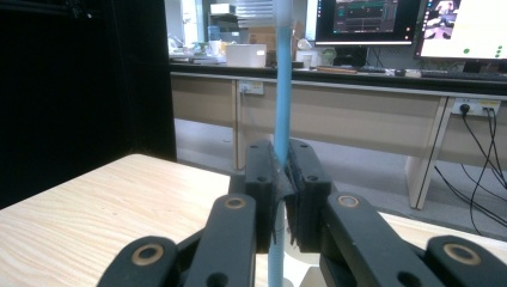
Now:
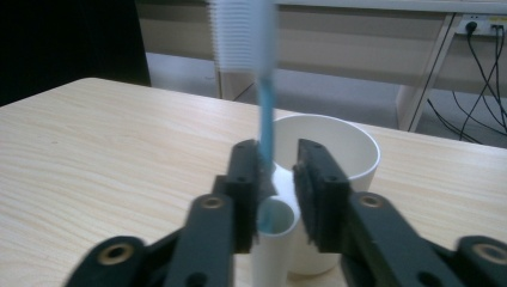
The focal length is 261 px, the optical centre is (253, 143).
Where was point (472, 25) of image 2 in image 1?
[466, 107]
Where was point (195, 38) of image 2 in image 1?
[217, 108]
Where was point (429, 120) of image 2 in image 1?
[439, 188]
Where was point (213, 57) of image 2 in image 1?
[232, 125]
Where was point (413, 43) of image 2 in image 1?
[413, 119]
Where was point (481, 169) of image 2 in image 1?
hidden
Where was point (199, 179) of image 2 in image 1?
hidden
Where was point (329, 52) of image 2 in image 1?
[337, 124]
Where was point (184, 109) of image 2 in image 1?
[213, 187]
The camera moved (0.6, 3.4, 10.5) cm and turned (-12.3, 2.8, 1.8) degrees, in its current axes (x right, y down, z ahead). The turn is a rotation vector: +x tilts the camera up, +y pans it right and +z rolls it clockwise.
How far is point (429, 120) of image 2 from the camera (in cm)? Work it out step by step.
In image 1: (439, 188)
Lens distortion: small
Corrected for the turn = (439, 188) rotated by (12.3, -2.8, -1.8) degrees = (419, 126)
Parallax in x = 419 - 429 = -10 px
Pixels from centre = 419 - 253 = 166 px
Depth = (focal length · move right - pixels from centre · move ahead) / parallax = (261 · 0.6 - 166 · 10.5) / (-10) = (156.6 - 1743) / (-10) = -1586.4 / (-10) = 158.6 cm
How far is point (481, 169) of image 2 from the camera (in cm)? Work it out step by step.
In image 1: hidden, so can't triangulate
Depth by eye ≈ 29.3 cm
